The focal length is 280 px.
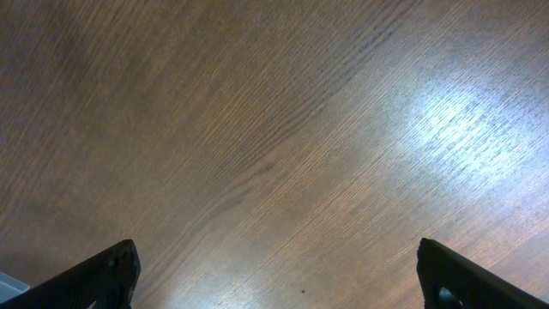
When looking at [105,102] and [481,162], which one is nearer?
[105,102]

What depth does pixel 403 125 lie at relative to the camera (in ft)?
0.846

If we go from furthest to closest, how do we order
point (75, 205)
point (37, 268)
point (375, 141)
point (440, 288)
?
point (37, 268) > point (75, 205) > point (375, 141) > point (440, 288)

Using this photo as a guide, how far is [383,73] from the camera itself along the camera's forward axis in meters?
0.241

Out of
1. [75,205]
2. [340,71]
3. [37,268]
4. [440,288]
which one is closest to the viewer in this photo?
[440,288]

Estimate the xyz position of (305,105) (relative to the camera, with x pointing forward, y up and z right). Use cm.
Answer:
(25.0, 4.3, 3.0)

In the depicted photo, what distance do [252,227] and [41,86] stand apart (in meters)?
0.234

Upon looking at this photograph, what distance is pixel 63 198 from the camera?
281mm

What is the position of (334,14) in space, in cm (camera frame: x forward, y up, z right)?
(22.4, 11.2, 5.1)

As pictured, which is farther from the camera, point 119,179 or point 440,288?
point 119,179

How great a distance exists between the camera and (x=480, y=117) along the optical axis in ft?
0.838

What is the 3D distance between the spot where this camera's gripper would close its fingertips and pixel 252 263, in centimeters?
23.8

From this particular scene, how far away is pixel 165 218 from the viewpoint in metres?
0.292

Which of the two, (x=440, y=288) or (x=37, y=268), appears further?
(x=37, y=268)

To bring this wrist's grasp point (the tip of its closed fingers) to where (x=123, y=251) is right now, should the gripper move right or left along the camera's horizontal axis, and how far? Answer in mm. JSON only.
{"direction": "left", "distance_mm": 48}

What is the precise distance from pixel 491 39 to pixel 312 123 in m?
0.164

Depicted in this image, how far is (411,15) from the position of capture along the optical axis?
0.224 metres

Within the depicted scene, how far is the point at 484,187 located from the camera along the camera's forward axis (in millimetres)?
282

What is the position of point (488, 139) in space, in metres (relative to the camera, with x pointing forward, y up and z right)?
(0.263, 0.013, 0.207)

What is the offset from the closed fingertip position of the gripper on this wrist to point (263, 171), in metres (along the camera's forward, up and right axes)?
(0.178, 0.017, -0.008)

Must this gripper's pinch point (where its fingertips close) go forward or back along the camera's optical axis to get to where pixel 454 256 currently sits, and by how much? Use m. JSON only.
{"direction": "back", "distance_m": 0.017}

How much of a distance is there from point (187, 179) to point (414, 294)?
0.301m

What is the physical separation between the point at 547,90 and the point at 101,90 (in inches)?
15.61

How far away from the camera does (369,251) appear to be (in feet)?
1.016

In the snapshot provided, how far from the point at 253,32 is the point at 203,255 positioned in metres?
0.236

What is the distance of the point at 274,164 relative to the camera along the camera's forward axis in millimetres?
271
